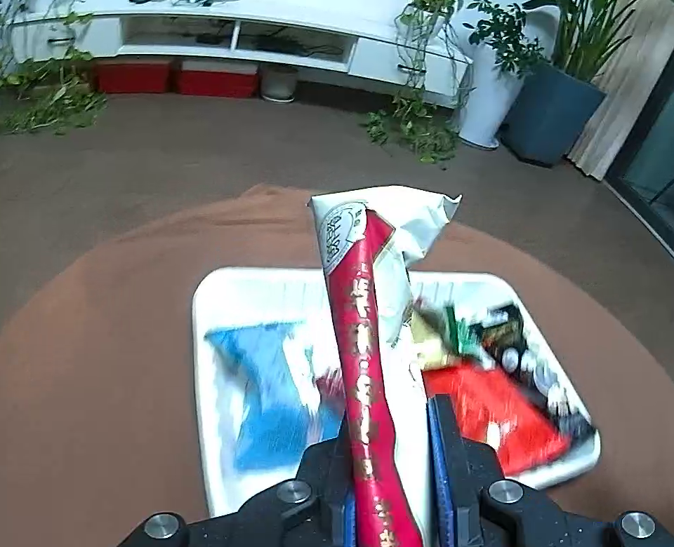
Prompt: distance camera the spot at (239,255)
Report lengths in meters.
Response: It's about 0.40 metres away.

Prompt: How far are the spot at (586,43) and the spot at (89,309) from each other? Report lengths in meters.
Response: Just about 2.27 metres.

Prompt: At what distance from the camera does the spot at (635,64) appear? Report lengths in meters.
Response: Around 1.80 metres.

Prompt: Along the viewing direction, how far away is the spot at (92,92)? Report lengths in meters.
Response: Around 1.56 metres.

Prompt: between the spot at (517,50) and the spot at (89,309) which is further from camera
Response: The spot at (517,50), by depth.

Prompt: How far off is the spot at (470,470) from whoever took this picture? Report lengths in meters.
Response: Close to 0.09 metres.

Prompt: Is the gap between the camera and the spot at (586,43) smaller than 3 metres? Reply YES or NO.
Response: YES

